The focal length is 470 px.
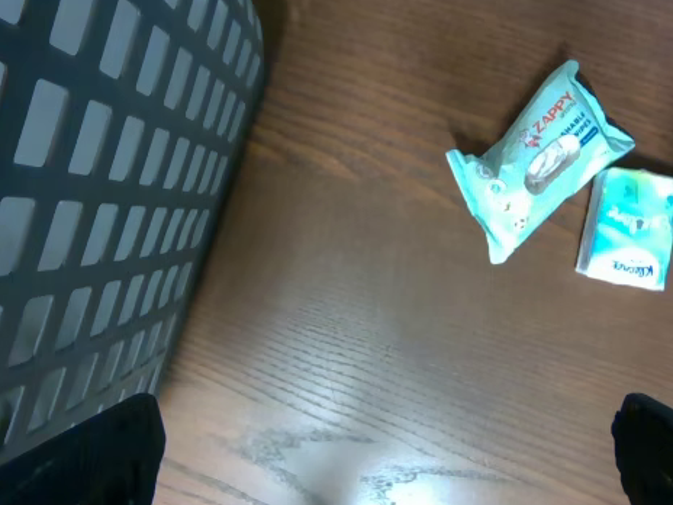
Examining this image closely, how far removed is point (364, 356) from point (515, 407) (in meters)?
0.116

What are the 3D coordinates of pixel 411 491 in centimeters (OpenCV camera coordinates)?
(5.6, 17.8, 34.5)

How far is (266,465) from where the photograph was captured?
36.5cm

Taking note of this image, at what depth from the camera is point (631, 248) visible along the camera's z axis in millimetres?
285

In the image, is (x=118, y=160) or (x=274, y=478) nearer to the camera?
(x=118, y=160)

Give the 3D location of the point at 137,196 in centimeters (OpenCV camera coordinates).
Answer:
(-8.8, -2.5, 21.9)

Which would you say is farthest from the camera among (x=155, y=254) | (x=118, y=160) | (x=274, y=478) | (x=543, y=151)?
(x=274, y=478)

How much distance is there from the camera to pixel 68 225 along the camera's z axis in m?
0.180

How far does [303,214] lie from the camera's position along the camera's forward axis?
35.4 cm

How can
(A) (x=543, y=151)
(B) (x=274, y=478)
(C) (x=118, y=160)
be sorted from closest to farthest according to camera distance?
(C) (x=118, y=160), (A) (x=543, y=151), (B) (x=274, y=478)

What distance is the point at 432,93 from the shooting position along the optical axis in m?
0.334

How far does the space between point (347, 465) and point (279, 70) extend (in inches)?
11.76

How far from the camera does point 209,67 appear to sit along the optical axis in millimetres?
243

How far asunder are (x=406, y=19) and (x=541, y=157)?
143mm

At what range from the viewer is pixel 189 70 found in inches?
8.83

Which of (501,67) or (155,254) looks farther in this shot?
(501,67)

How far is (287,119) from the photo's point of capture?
13.93 inches

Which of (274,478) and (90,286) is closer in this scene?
(90,286)

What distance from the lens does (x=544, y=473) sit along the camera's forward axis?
0.327 metres

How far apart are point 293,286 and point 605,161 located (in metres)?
0.234

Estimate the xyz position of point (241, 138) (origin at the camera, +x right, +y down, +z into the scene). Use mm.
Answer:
(-64, -78, 331)

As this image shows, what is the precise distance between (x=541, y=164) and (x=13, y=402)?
0.949 ft

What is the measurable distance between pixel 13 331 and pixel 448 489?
0.297 meters
